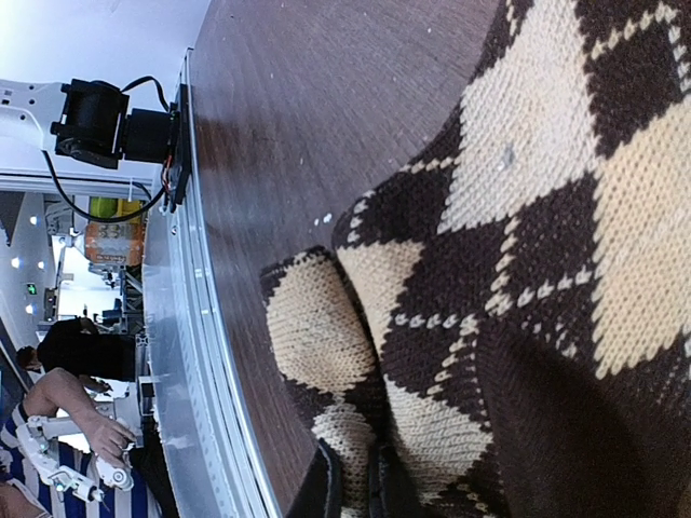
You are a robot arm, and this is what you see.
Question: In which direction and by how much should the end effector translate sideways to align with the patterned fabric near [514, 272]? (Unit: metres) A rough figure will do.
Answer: Right 0.03 m

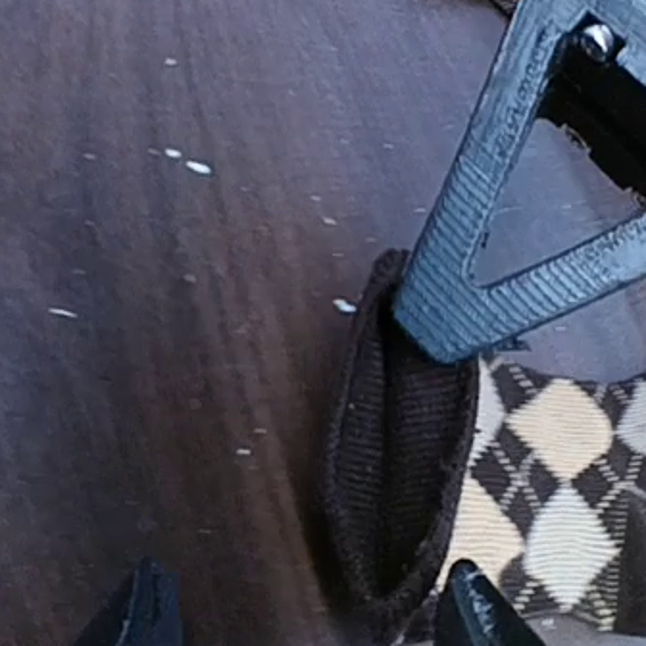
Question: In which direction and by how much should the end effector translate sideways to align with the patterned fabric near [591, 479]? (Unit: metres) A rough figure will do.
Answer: Right 0.10 m

